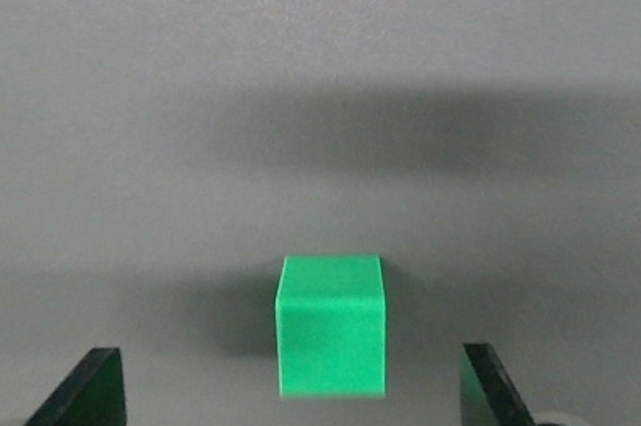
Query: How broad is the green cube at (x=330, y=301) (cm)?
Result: Somewhere near 3.3 centimeters.
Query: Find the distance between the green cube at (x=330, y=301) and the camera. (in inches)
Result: Approximately 7.6 inches.
